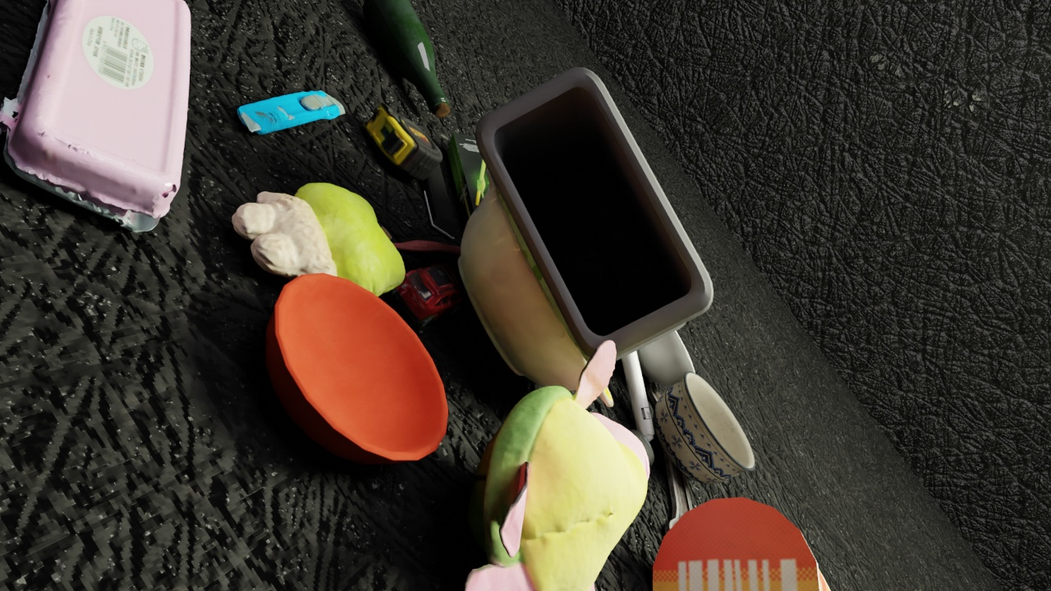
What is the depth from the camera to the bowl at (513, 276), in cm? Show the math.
Edge pixels: (476, 206), (574, 390)
True size parallel to the image plane ~ 17.0 cm
Apparent size = sqrt((574 - 476)**2 + (390 - 206)**2) = 208 px
Focal length ~ 750 px
Depth = focal length * true size / apparent size = 750 * 17.0 / 208 = 61.3 cm
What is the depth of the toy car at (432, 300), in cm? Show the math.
Edge pixels: (403, 305), (454, 270)
True size parallel to the image plane ~ 4.7 cm
Apparent size = sqrt((454 - 403)**2 + (305 - 270)**2) = 62 px
Depth = focal length * true size / apparent size = 750 * 4.7 / 62 = 56.9 cm
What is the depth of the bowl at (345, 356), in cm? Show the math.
Edge pixels: (349, 280), (350, 459)
True size parallel to the image plane ~ 10.1 cm
Apparent size = sqrt((350 - 349)**2 + (459 - 280)**2) = 179 px
Depth = focal length * true size / apparent size = 750 * 10.1 / 179 = 42.3 cm
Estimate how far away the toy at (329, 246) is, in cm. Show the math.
Edge pixels: (231, 220), (401, 255)
True size parallel to the image plane ~ 11.0 cm
Apparent size = sqrt((401 - 231)**2 + (255 - 220)**2) = 174 px
Depth = focal length * true size / apparent size = 750 * 11.0 / 174 = 47.4 cm
